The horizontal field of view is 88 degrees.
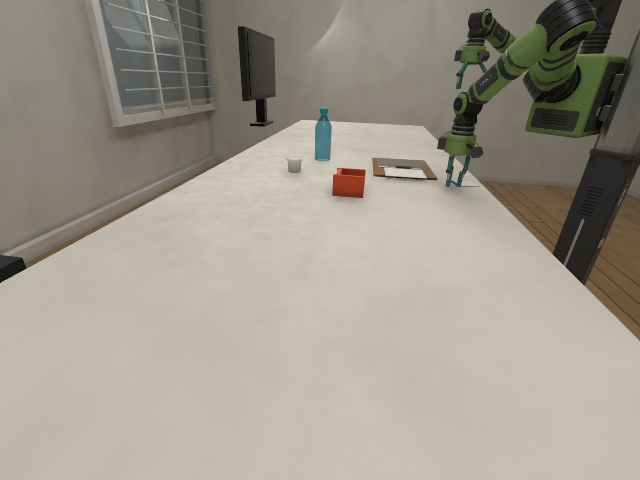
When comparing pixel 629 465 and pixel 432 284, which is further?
pixel 432 284

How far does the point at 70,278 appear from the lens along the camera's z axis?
545mm

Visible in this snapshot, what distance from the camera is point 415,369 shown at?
396mm

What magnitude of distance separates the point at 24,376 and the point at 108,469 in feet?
0.57

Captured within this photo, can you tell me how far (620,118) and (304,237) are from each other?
39.68 inches

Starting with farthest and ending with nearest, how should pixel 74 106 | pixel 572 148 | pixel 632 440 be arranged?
pixel 572 148
pixel 74 106
pixel 632 440

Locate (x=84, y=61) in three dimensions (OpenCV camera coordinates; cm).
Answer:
(-164.9, -125.0, 233.1)

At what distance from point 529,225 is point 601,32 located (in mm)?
2061

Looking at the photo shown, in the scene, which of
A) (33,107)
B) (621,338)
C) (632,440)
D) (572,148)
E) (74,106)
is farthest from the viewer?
(572,148)

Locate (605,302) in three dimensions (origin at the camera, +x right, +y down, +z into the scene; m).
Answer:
(1.553, 0.340, 1.811)

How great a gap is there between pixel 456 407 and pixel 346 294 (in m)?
0.22

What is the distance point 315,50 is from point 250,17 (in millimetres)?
782

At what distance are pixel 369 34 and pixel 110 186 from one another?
2935 millimetres

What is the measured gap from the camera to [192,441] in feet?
1.02

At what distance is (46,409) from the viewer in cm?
33.5

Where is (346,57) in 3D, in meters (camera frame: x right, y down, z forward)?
(0.290, -1.996, 3.641)

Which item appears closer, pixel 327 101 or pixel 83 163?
pixel 83 163

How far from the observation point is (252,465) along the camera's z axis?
0.961 ft

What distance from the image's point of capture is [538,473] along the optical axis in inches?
11.59

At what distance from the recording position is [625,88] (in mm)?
947

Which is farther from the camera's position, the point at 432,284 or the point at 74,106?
the point at 74,106

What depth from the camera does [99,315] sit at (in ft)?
1.53

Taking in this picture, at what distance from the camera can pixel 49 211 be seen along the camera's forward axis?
2177 millimetres
